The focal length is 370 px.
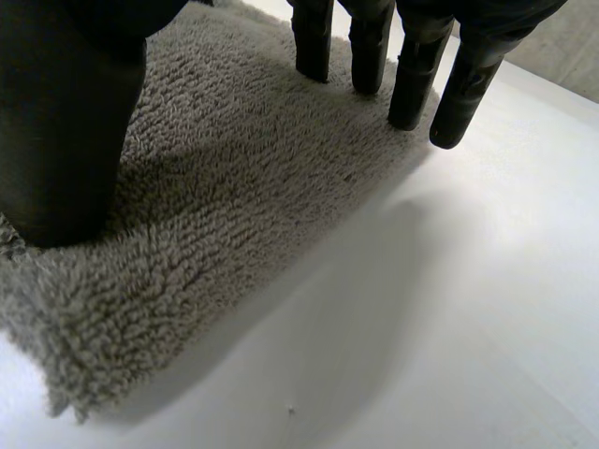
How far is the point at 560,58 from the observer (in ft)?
1.739
